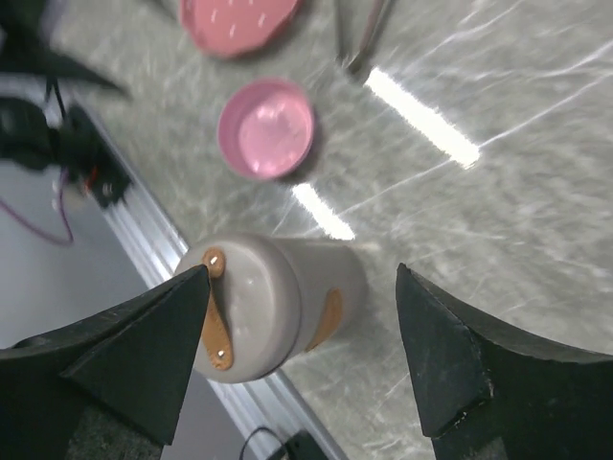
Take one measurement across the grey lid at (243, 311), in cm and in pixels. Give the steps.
Real span ≈ 9.9 cm
Edges: (228, 235), (257, 378)
Apparent span = √((257 − 228)² + (378 − 235)²) = 146 px
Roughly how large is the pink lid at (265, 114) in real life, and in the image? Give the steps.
Real span ≈ 11.0 cm
Edges: (265, 79), (265, 178)
Apparent span = 178 − 79 = 99 px
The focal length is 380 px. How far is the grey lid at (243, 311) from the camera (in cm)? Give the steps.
Depth = focal length × real span ÷ apparent span = 380 × 9.9 ÷ 146 = 25.8 cm
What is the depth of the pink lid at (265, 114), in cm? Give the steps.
Depth = focal length × real span ÷ apparent span = 380 × 11.0 ÷ 99 = 42.2 cm
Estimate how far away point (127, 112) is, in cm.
56.4
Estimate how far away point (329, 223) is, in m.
0.405
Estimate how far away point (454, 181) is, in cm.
34.8
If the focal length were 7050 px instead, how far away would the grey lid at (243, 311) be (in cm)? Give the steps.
Depth = focal length × real span ÷ apparent span = 7050 × 9.9 ÷ 146 = 478.0 cm
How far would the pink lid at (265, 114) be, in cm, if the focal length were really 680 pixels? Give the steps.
Depth = focal length × real span ÷ apparent span = 680 × 11.0 ÷ 99 = 75.6 cm
